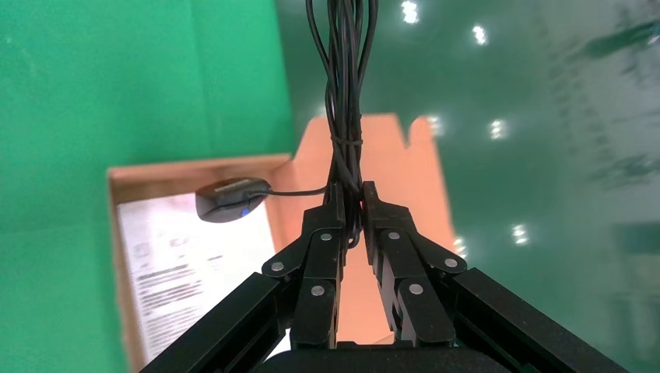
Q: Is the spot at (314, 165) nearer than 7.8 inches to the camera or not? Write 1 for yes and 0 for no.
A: 0
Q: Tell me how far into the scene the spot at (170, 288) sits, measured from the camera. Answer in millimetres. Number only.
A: 332
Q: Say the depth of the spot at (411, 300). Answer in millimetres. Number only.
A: 85
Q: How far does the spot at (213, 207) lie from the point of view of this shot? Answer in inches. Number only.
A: 12.6
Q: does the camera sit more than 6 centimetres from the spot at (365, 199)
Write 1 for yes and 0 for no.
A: 1
